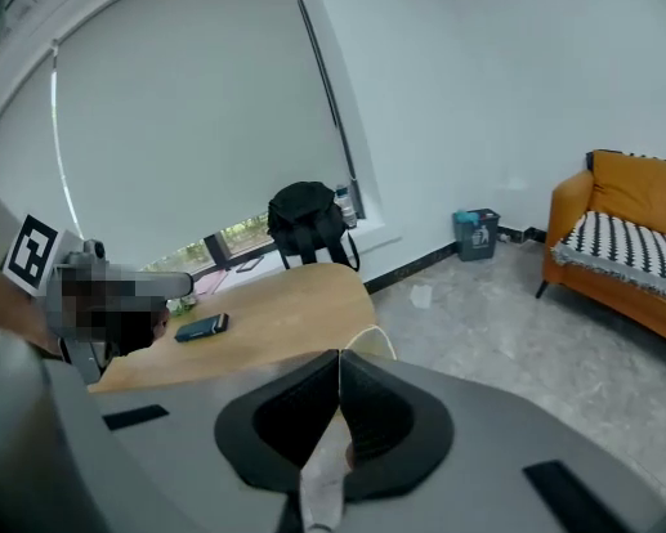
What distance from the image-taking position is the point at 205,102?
0.71 meters

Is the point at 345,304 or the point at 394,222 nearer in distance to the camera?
the point at 345,304

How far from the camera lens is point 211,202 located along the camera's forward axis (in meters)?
0.91

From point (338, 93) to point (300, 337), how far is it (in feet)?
3.77

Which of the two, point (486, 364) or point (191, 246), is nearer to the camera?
point (486, 364)

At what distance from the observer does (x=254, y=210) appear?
1.00m

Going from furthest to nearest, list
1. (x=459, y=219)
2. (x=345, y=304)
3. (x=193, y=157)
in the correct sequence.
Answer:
(x=459, y=219)
(x=193, y=157)
(x=345, y=304)

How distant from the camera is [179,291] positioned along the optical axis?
17.5 centimetres

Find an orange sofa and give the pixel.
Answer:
(664, 255)

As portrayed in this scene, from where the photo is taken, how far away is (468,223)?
0.97m

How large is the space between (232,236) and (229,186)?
0.32 meters

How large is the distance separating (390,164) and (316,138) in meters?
0.44

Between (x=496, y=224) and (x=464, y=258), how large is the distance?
0.29 m

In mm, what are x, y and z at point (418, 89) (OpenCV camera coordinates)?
(438, -929, 746)

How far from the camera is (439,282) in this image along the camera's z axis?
101.9cm

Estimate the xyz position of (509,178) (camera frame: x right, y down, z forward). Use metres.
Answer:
(1.203, -0.596, 0.969)

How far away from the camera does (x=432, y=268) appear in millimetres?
1158

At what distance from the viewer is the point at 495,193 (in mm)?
1095
